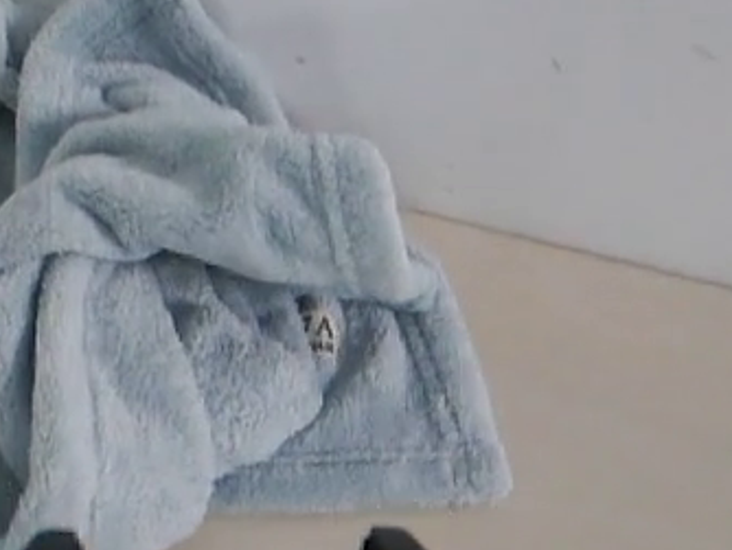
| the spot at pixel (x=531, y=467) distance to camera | 40.8 centimetres |
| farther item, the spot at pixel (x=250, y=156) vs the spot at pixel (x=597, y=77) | The spot at pixel (x=597, y=77) |
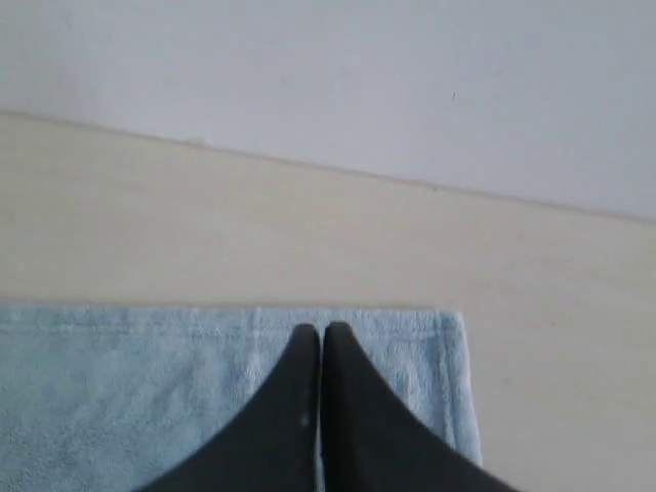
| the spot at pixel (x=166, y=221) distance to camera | 41.8 centimetres |
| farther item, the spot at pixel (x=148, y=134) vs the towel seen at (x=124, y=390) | The spot at pixel (x=148, y=134) |
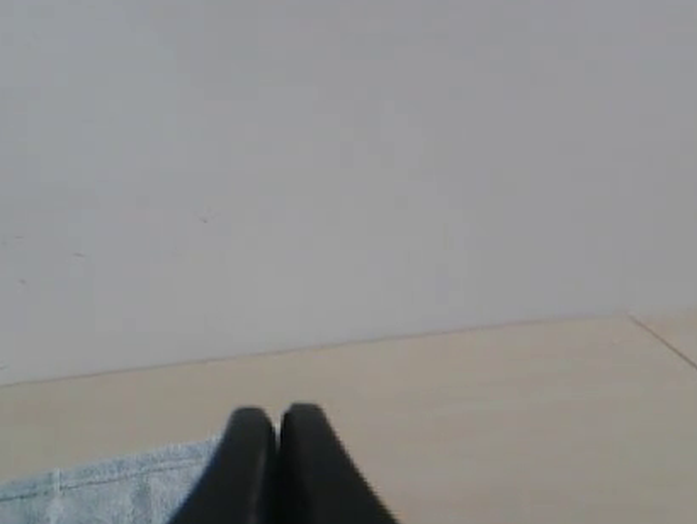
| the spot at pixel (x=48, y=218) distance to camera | 63.1 centimetres |
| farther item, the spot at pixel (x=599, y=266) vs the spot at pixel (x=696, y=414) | The spot at pixel (x=599, y=266) |
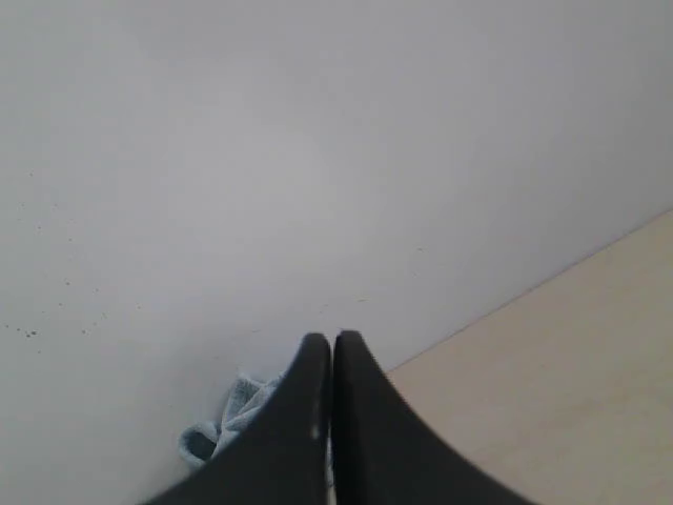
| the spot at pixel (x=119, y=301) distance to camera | 69.3 centimetres |
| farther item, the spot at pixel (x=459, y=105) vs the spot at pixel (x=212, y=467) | The spot at pixel (x=459, y=105) |
